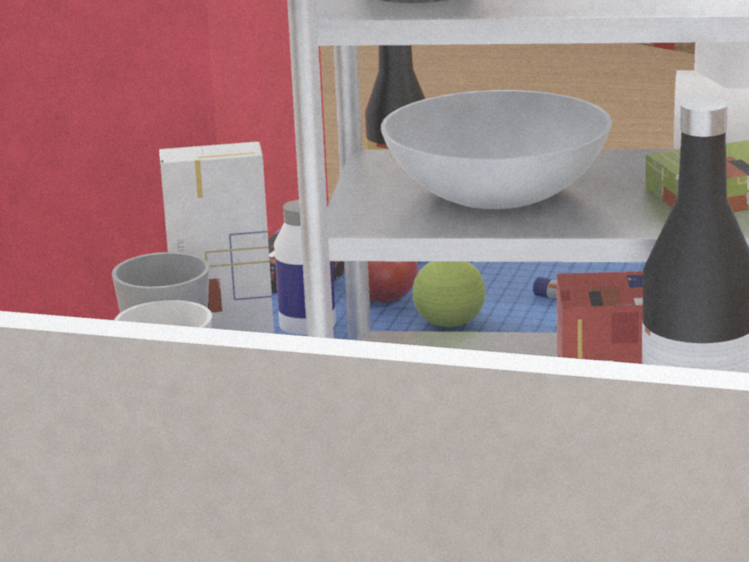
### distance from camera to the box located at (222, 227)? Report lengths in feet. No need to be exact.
Roughly 5ft

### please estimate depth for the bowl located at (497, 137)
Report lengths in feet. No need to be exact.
Roughly 5ft

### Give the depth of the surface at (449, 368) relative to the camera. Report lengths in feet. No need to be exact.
Roughly 3ft

